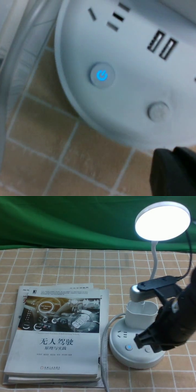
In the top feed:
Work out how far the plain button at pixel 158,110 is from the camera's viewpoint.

15.5 cm, roughly.

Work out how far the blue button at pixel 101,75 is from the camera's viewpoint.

15.3 cm, roughly.

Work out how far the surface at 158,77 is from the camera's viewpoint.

15.4 cm, roughly.

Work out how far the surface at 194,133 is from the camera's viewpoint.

16.1 cm, roughly.

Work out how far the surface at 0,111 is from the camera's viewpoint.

18.3 cm, roughly.

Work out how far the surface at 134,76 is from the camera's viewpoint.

15.4 cm, roughly.

